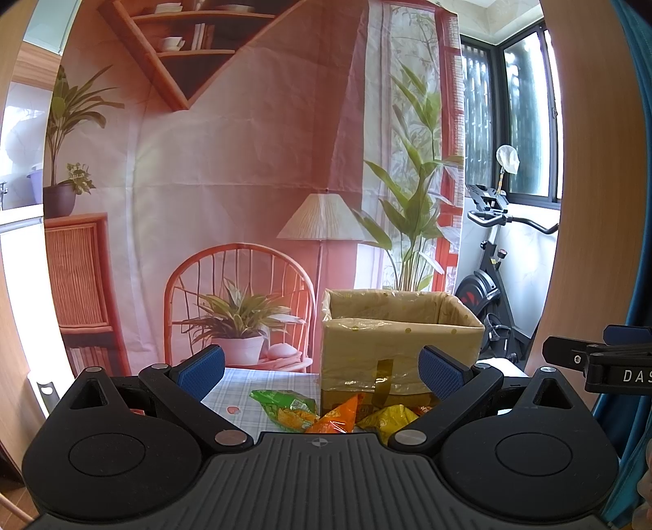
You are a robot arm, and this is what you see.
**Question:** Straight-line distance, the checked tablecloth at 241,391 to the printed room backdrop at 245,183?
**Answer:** That's roughly 0.476 m.

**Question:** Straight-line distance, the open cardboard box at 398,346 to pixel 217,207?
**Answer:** That's roughly 0.496 m.

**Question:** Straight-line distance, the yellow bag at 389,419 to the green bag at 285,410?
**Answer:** That's roughly 0.173 m.

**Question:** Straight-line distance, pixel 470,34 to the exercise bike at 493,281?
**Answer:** That's roughly 1.840 m.

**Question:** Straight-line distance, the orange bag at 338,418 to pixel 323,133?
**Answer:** That's roughly 0.635 m.

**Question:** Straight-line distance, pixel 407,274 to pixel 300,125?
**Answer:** That's roughly 0.521 m.

